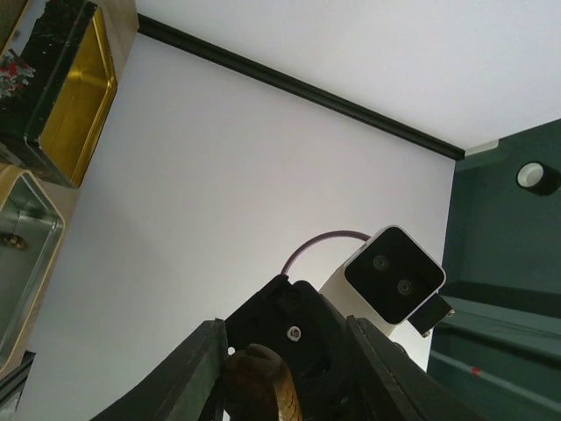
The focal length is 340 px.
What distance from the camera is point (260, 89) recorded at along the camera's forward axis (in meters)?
0.861

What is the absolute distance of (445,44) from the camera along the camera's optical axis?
0.634 m

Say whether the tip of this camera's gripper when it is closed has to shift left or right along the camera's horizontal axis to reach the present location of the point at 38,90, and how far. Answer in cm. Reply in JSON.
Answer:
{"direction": "left", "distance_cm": 22.9}

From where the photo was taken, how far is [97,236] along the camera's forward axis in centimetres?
71.4

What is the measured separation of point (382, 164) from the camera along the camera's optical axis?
94.2 cm

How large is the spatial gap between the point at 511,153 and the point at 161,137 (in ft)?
7.174

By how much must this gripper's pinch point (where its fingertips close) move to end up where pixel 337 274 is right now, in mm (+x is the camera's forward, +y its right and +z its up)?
(100, 30, 0)

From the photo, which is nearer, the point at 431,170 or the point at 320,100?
the point at 320,100

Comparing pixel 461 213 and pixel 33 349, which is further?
pixel 461 213

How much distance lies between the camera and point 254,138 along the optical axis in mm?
844

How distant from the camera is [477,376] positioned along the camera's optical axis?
204.0 cm

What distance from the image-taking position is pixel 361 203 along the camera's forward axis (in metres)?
0.914

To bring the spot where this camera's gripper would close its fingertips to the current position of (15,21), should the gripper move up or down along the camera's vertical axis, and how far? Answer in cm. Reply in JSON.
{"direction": "up", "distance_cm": 21.4}

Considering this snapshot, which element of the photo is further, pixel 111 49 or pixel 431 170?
pixel 431 170

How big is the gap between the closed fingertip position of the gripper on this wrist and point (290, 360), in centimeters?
6.4

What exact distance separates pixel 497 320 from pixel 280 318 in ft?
7.358

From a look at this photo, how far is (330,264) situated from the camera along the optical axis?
87.2 cm

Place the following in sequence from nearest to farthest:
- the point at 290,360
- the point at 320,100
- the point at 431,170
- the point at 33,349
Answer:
the point at 290,360 → the point at 33,349 → the point at 320,100 → the point at 431,170

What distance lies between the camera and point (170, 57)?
0.797 metres

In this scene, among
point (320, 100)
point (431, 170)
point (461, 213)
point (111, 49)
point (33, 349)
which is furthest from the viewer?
point (461, 213)

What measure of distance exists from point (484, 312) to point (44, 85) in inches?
92.24

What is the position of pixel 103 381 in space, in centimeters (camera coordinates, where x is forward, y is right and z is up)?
(69.9, -37.1, -34.5)

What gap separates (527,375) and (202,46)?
84.53 inches

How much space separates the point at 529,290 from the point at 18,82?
226.8 centimetres

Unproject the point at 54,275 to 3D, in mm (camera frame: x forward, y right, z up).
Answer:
(682, -460, -125)

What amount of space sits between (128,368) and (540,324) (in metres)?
1.954

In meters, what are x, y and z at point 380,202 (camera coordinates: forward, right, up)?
(0.930, 0.262, 0.031)
